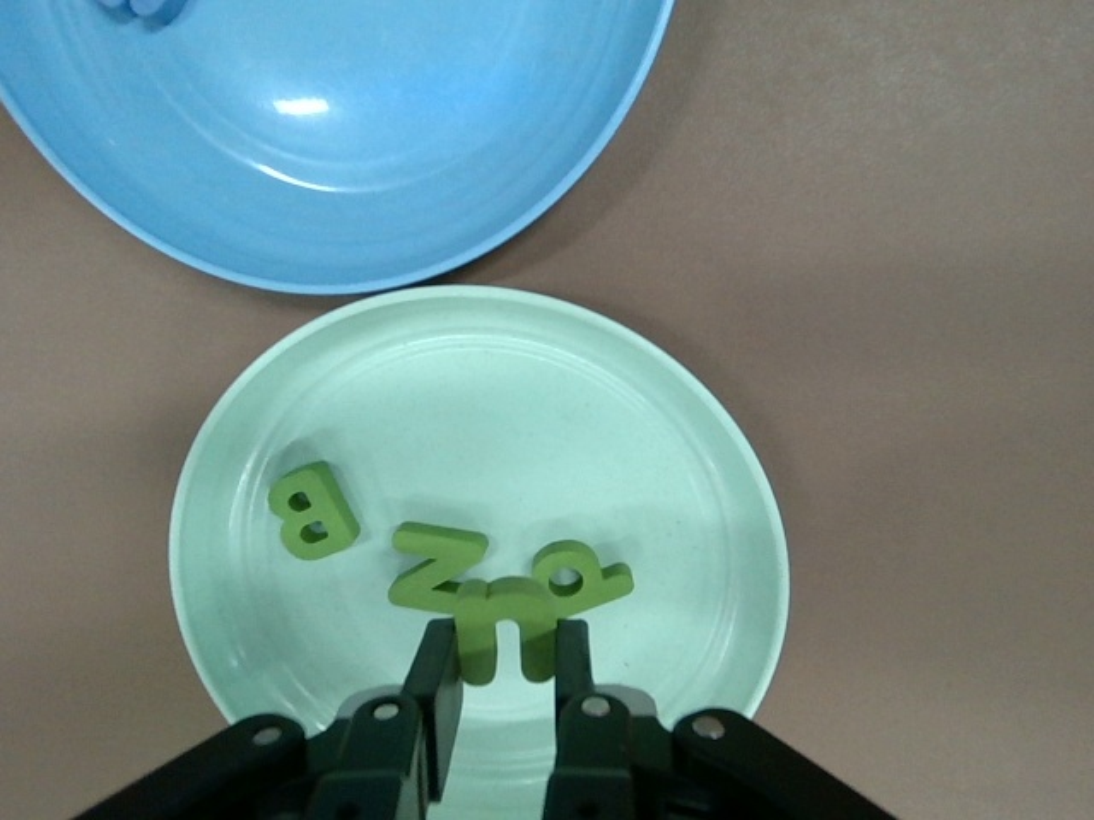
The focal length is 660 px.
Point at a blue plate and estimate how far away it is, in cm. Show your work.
Position in the image: (335, 146)
Opposite edges: (40, 146), (602, 146)
Size in the image = 602 - 40 = 562 px
Physical size ≈ 15.9 cm
Distance = focal length × physical size / size in the image = 660 × 15.9 / 562 = 18.7 cm
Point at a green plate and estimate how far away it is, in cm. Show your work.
Position in the image: (503, 414)
Opposite edges: (173, 513), (773, 501)
Size in the image = √((773 - 173)² + (513 - 501)²) = 600 px
Physical size ≈ 18.7 cm
Distance = focal length × physical size / size in the image = 660 × 18.7 / 600 = 20.6 cm
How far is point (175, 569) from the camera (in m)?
0.215
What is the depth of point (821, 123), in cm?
19.7
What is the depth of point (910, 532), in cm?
22.5
